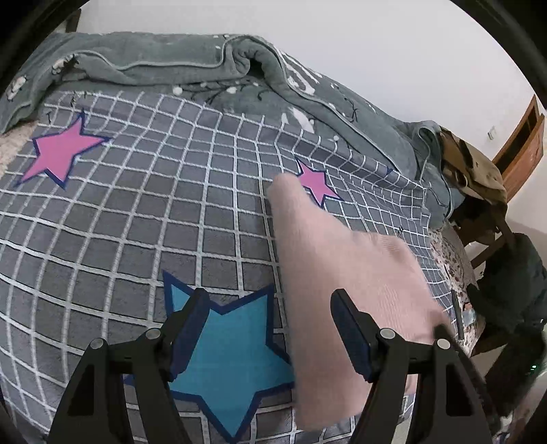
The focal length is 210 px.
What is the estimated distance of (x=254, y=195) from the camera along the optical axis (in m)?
0.30

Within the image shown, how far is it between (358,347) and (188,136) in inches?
15.28

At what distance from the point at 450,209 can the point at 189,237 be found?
0.85 meters

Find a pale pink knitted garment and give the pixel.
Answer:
(342, 246)

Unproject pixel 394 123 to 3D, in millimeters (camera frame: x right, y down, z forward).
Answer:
(509, -467, 662)

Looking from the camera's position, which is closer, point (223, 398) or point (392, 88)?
point (223, 398)

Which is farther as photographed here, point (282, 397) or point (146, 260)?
point (146, 260)

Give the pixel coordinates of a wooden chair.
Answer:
[485,239]

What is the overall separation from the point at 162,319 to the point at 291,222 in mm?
165

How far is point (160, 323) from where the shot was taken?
148mm

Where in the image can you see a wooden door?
(523, 143)

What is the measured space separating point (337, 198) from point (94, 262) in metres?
0.41

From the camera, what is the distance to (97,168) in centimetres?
20.1

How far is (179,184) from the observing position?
25.4 cm

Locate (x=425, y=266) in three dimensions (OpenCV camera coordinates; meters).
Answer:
(0.384, 0.074, 0.414)

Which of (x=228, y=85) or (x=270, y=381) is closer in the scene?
(x=270, y=381)

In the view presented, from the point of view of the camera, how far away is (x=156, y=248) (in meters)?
0.19

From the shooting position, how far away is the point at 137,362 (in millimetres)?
53

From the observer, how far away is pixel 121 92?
0.24m

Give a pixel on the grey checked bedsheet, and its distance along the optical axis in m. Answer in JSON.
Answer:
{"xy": [137, 222], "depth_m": 0.194}

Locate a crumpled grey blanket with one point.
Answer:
[171, 61]

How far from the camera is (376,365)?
0.202 feet
